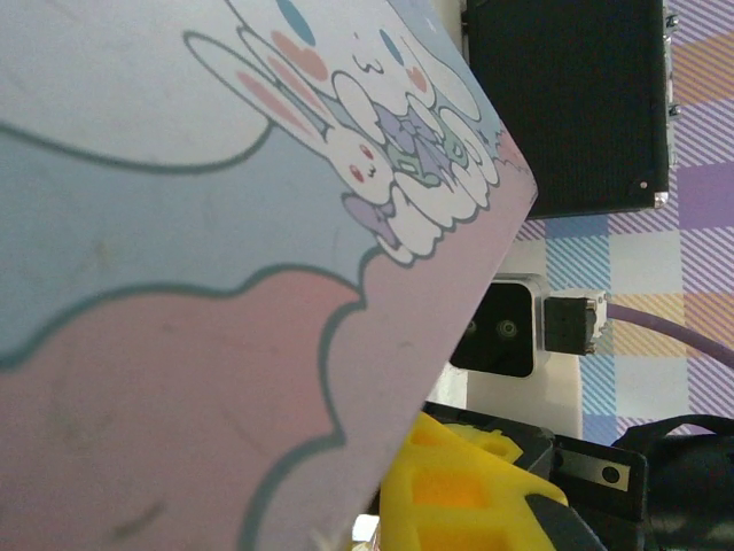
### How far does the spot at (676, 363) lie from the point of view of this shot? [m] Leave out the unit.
0.61

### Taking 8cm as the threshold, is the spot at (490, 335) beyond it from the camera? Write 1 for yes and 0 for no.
1

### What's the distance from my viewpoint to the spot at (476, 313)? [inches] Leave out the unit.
8

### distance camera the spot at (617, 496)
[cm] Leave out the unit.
17

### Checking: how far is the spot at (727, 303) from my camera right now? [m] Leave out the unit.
0.59

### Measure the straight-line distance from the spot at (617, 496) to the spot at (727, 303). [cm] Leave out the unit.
58

